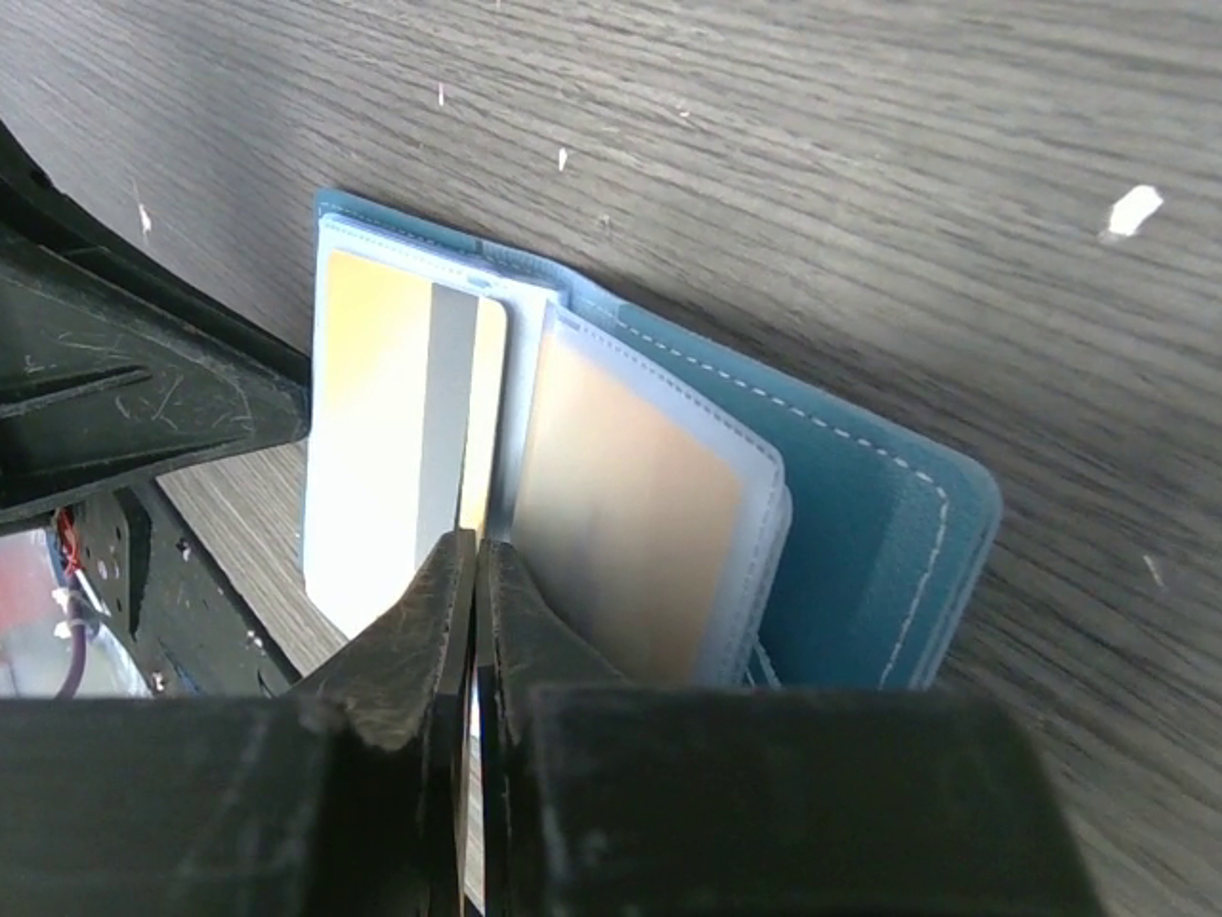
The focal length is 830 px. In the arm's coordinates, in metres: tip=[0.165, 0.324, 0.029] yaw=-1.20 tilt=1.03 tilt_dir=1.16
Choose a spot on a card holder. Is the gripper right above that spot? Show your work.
Card holder: pixel (892, 497)
Spot straight below the gripper: (538, 536)
Gap right in the image ≈ 0.067 m
Gap up in the image ≈ 0.023 m
Image right, in the arm's axes = (cos(yaw), sin(yaw)) = (cos(-1.20), sin(-1.20)) = (0.362, -0.932)
Image up, in the arm's axes = (-sin(yaw), cos(yaw)) = (0.932, 0.362)
Move = gap right × image right + gap up × image up = 0.067 × (0.362, -0.932) + 0.023 × (0.932, 0.362) = (0.046, -0.054) m
Target = tip + move = (0.165, 0.324) + (0.046, -0.054) = (0.211, 0.270) m
Distance to move = √(0.046² + (-0.054)²) = 0.071 m
Lined up (within 0.02 m)? 0.071 ≥ 0.02, so no
